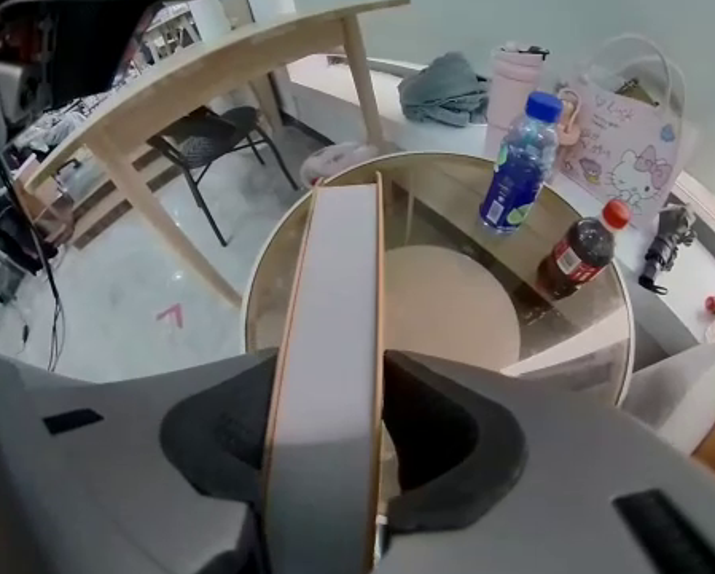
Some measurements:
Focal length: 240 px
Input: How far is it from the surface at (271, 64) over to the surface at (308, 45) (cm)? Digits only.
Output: 8.6
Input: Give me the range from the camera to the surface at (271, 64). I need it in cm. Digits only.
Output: 32.0
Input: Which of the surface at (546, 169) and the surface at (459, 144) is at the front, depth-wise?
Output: surface at (546, 169)
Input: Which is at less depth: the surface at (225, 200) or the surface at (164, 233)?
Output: surface at (164, 233)
